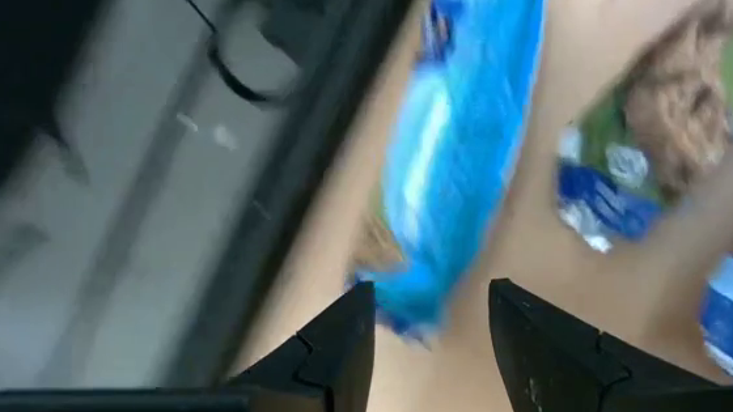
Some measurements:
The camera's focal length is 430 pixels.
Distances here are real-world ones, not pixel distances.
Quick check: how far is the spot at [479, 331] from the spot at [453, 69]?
roughly 77 mm
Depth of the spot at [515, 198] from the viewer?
roughly 128 mm
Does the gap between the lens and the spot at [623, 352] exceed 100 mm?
no
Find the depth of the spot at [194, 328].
roughly 148 mm
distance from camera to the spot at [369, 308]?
roughly 91 mm
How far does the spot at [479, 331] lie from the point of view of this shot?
roughly 125 mm
